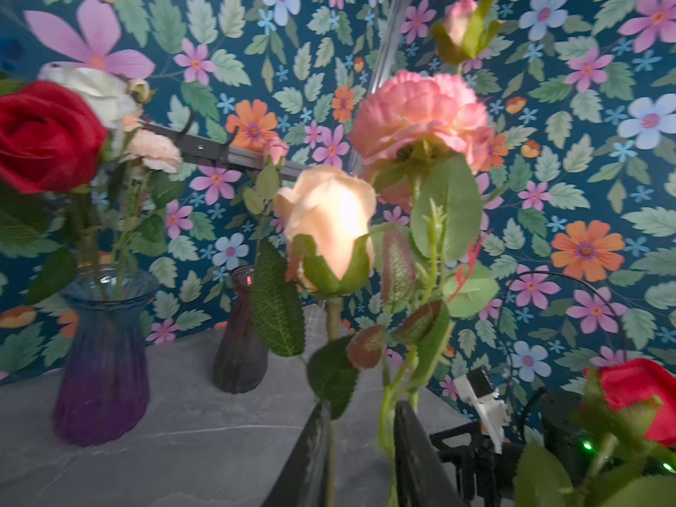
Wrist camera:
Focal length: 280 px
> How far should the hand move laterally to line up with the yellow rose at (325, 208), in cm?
About 1.6 cm left, I think.
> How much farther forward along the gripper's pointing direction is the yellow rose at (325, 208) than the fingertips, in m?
Estimated 0.059 m.
